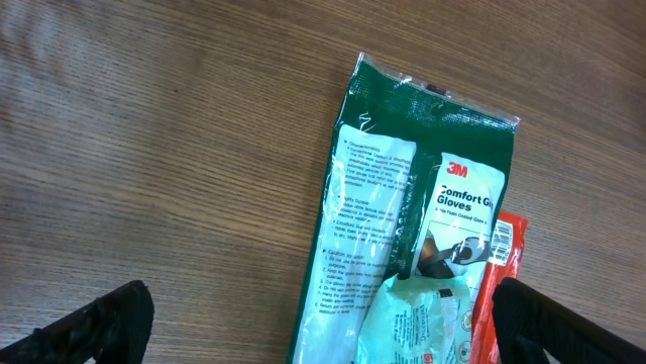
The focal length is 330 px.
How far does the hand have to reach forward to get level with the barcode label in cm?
around 12.8 cm
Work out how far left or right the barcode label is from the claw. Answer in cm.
right: 13.1 cm
